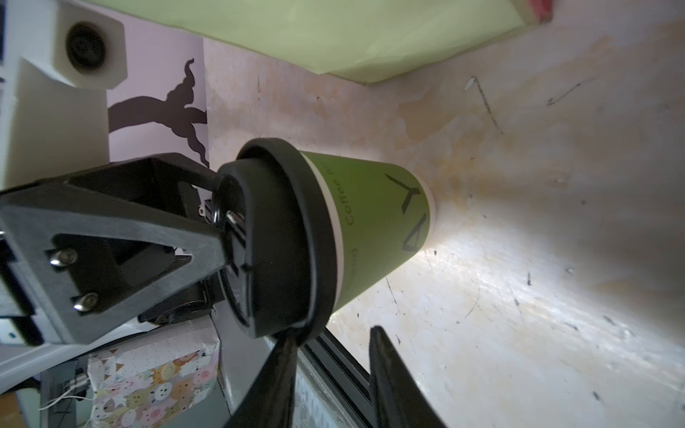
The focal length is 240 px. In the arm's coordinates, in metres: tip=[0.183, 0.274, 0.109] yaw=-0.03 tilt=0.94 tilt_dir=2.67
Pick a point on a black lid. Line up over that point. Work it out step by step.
Black lid: pixel (269, 210)
Where the gripper would land: (448, 273)
Error right in the image ~ -0.007 m
Error up in the image ~ 0.049 m
Image right, in the arm's axes = (cos(yaw), sin(yaw)) = (cos(-0.03), sin(-0.03)) = (1.000, -0.030)
Image up, in the arm's axes = (-sin(yaw), cos(yaw)) = (0.030, 1.000)
Move = error right * image right + error up * image up = -0.007 * (1.000, -0.030) + 0.049 * (0.030, 1.000) = (-0.006, 0.049) m
Goal = tip + move = (0.183, 0.274) + (-0.006, 0.049) = (0.177, 0.323) m
Length of the move = sqrt((-0.006)**2 + 0.049**2) = 0.049 m
Lined up before the move (within 0.02 m)? 0.049 >= 0.02, so no
